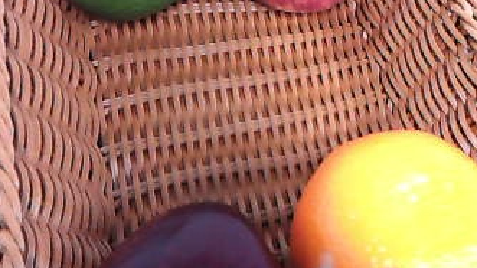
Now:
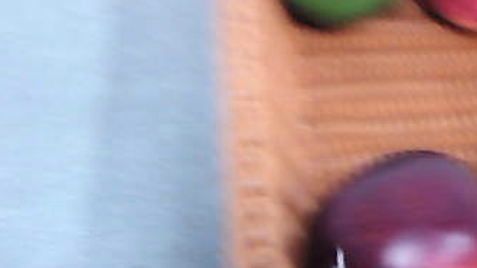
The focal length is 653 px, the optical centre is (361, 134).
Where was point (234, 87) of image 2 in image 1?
out of view
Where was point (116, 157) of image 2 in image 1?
out of view
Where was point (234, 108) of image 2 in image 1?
out of view
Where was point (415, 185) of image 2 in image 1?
[184, 260]
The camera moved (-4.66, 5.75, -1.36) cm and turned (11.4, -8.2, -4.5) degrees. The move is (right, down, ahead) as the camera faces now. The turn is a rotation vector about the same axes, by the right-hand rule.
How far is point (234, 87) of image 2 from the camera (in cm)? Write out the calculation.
Match in image 1: out of view, so can't triangulate
Depth ≈ 23.5 cm
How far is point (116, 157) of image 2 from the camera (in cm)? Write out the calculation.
Match in image 1: out of view, so can't triangulate
Depth ≈ 29.1 cm
